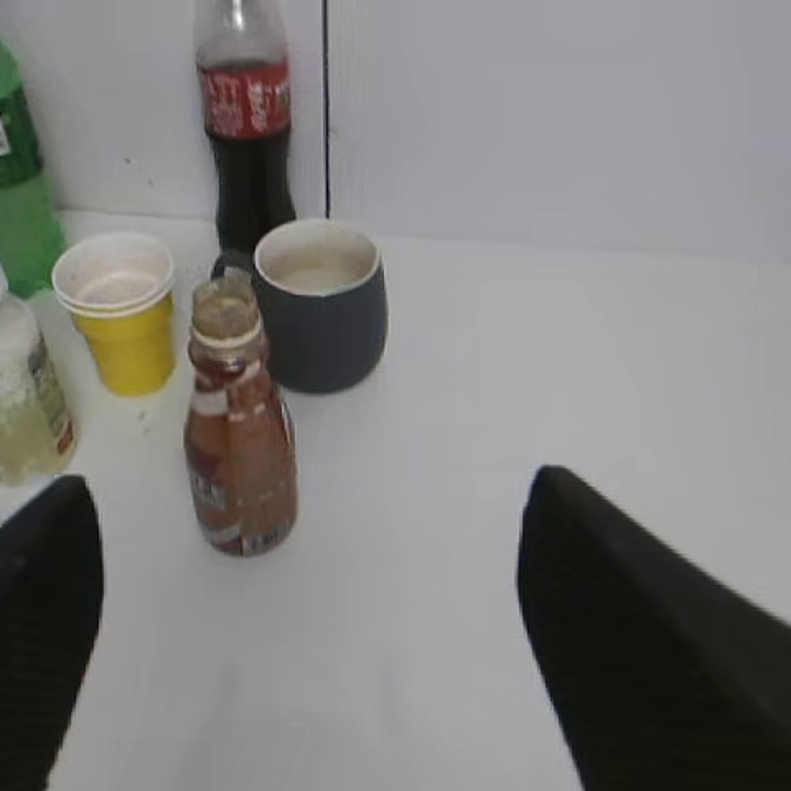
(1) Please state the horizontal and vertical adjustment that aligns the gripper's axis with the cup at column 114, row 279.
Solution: 12.0 centimeters left / 9.1 centimeters down.
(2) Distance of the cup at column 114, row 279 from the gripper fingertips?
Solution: 42.6 centimeters.
